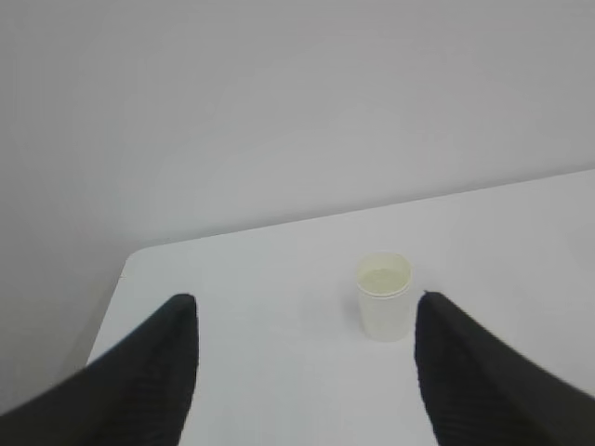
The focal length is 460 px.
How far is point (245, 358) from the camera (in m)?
0.54
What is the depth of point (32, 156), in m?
0.67
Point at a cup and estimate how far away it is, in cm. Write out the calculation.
Position in the image: (385, 273)
Opposite edges: (382, 253), (390, 340)
Apparent size = √((390 − 382)² + (340 − 253)²) = 87 px
Physical size ≈ 10.0 cm
Depth = focal length × physical size / apparent size = 460 × 10.0 / 87 = 52.9 cm
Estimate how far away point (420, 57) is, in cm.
64.5
